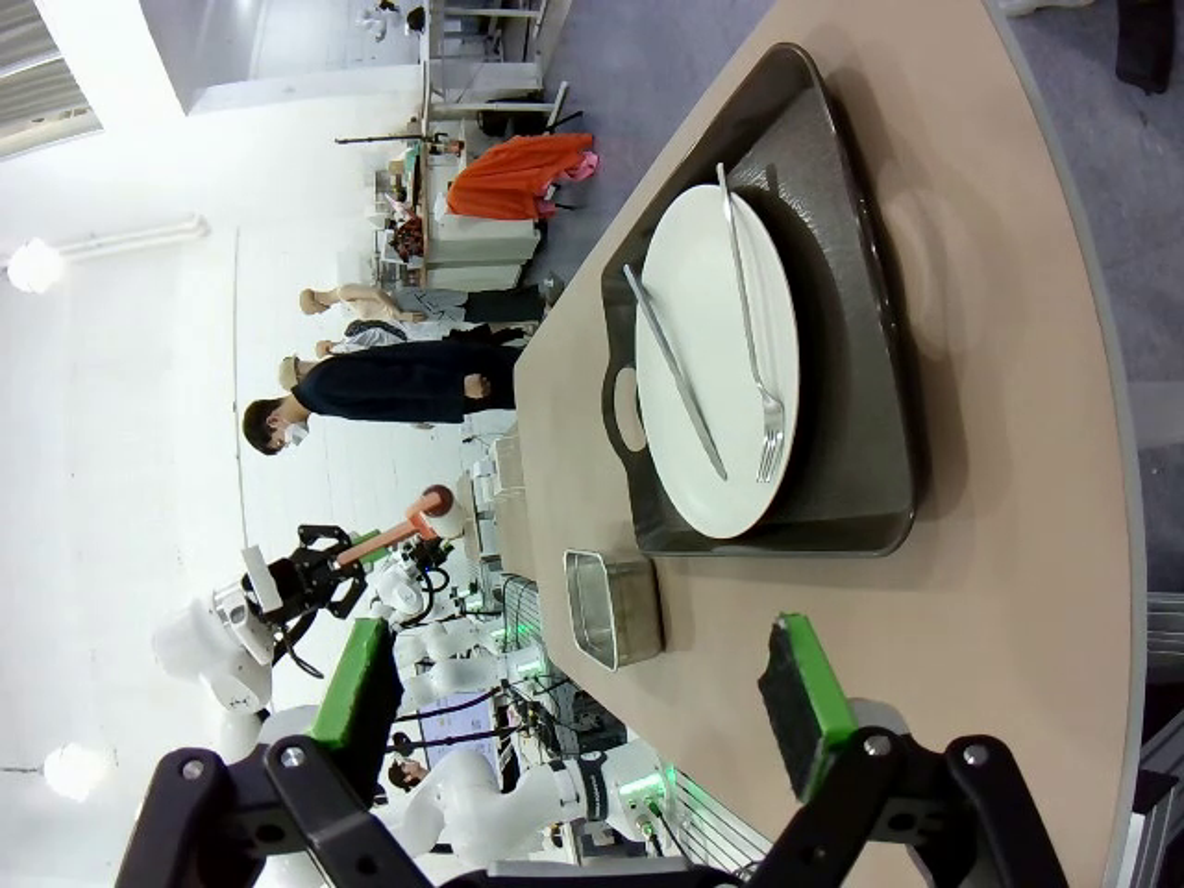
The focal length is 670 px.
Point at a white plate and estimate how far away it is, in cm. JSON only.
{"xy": [689, 276], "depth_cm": 51.1}
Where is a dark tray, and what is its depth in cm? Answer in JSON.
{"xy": [844, 500], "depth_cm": 37.6}
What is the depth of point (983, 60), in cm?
22.9
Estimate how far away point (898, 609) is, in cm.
33.9
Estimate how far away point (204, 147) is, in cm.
338.9
